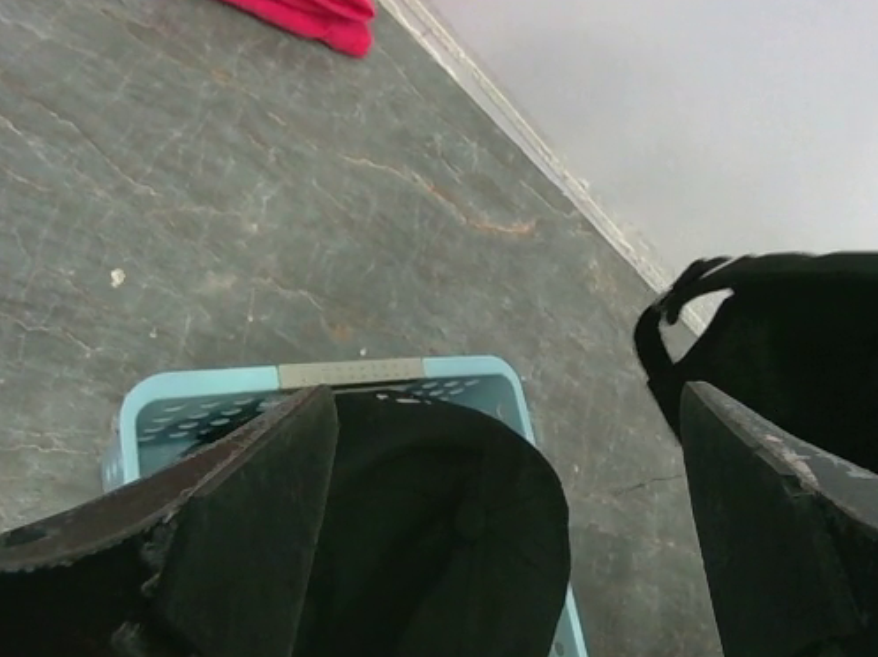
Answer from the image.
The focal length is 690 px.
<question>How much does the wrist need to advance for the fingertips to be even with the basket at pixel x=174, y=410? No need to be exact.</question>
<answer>about 3 inches</answer>
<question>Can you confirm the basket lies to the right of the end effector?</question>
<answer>no</answer>
